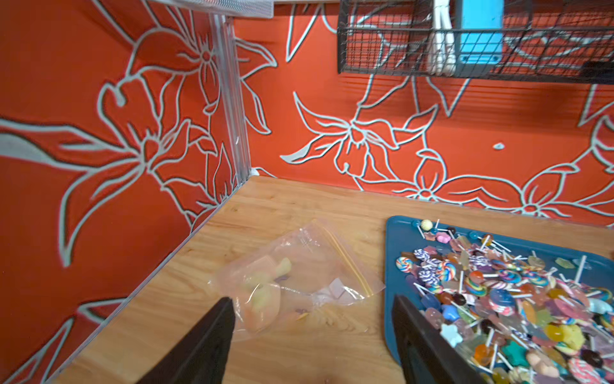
Query: Find the depth of the yellow zip strip @ [365, 284]. Answer in a sentence.
Result: Along the camera's viewing axis, the yellow zip strip @ [365, 284] is 31.2 cm out.
Query: Which side would I find the yellow zip strip @ [365, 284] on relative to my fingers, left or right? Tell me briefly.
Result: The yellow zip strip @ [365, 284] lies to the gripper's right.
Query: 10 cm forward along the gripper axis — would that still leave it short of the ziploc bag @ [305, 272]?
Result: Yes
Query: In which direction and by how much should the end effector translate sideways to align with the ziploc bag @ [305, 272]? Answer in a sentence.
Result: The lateral move that lines the hand up with the ziploc bag @ [305, 272] is 0.7 cm left.
